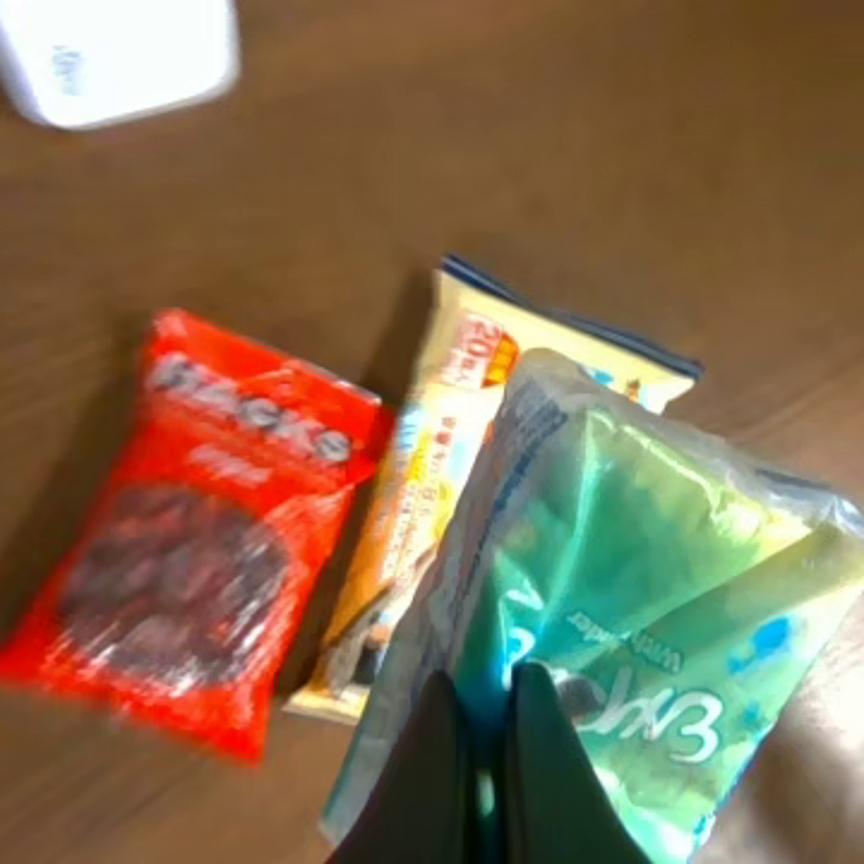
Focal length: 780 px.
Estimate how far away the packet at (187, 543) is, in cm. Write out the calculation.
Actual size ≈ 16.2 cm
Endpoints: (122, 709), (265, 347)
Size in the image = sqrt((265 - 122)^2 + (709 - 347)^2) = 389 px
Depth = focal length * actual size / size in the image = 780 * 16.2 / 389 = 32.5 cm
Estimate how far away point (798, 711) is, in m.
0.438
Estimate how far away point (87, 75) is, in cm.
33.2
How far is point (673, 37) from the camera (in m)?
0.482
